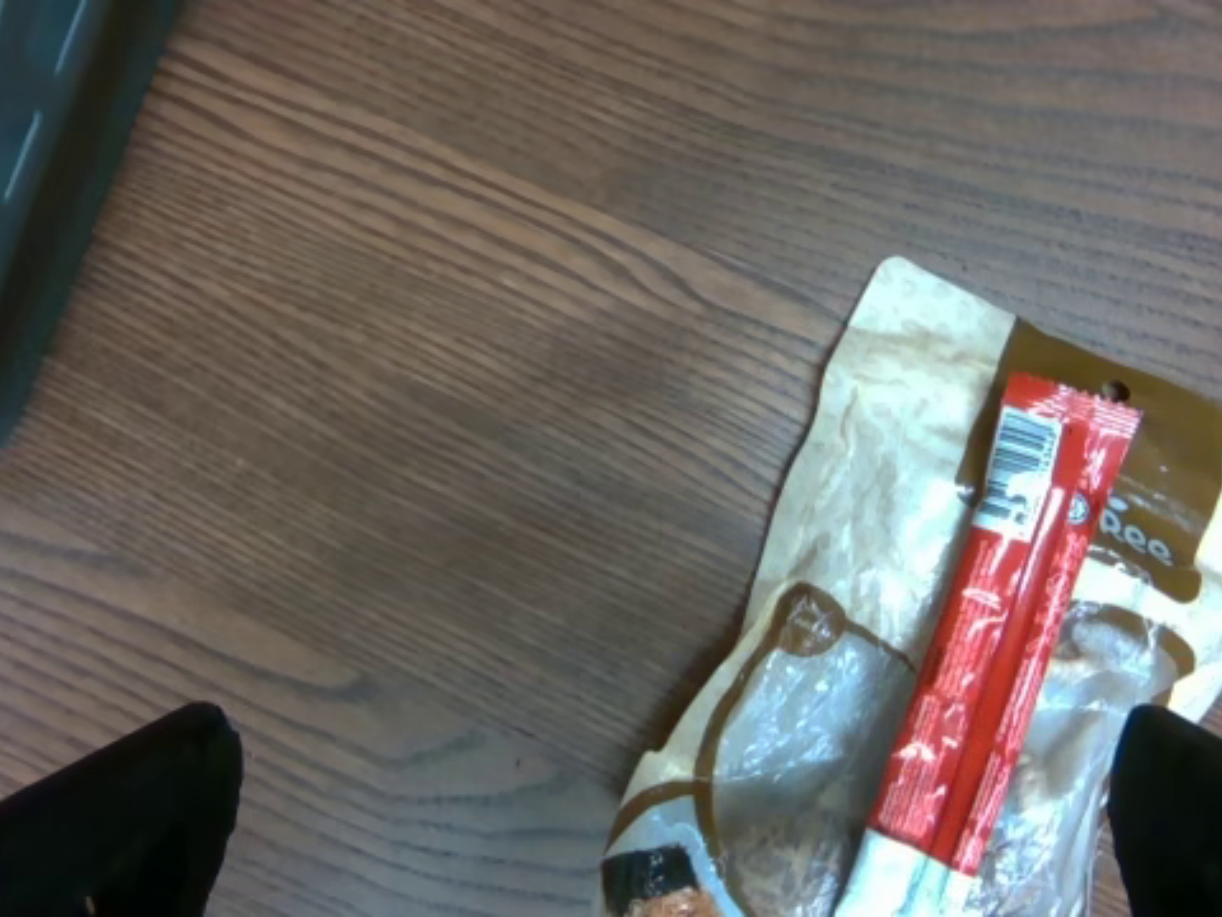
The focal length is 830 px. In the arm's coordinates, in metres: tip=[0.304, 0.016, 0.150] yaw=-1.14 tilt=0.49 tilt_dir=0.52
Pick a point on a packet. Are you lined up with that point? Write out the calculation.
Packet: at (1207, 587)
Spot straight below the gripper: (684, 588)
Error right in the picture ≈ 0.144 m
Error up in the picture ≈ 0.007 m
Picture right, in the arm's axes = (cos(yaw), sin(yaw)) = (cos(-1.14), sin(-1.14)) = (0.418, -0.909)
Picture up, in the arm's axes = (-sin(yaw), cos(yaw)) = (0.909, 0.418)
Move = error right × picture right + error up × picture up = 0.144 × (0.418, -0.909) + 0.007 × (0.909, 0.418) = (0.067, -0.128) m
Goal = tip + move = (0.304, 0.016) + (0.067, -0.128) = (0.371, -0.112) m
Distance to move = √(0.067² + (-0.128)²) = 0.144 m
Lined up (within 0.02 m)? 0.144 ≥ 0.02, so no
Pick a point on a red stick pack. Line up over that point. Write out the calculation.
Red stick pack: at (1065, 431)
Spot straight below the gripper: (684, 588)
Error right in the picture ≈ 0.099 m
Error up in the picture ≈ 0.047 m
Picture right, in the arm's axes = (cos(yaw), sin(yaw)) = (cos(-1.14), sin(-1.14)) = (0.418, -0.909)
Picture up, in the arm's axes = (-sin(yaw), cos(yaw)) = (0.909, 0.418)
Move = error right × picture right + error up × picture up = 0.099 × (0.418, -0.909) + 0.047 × (0.909, 0.418) = (0.084, -0.070) m
Goal = tip + move = (0.304, 0.016) + (0.084, -0.070) = (0.388, -0.054) m
Distance to move = √(0.084² + (-0.070)²) = 0.109 m
Already lined up (within 0.02 m)? 0.109 ≥ 0.02, so no
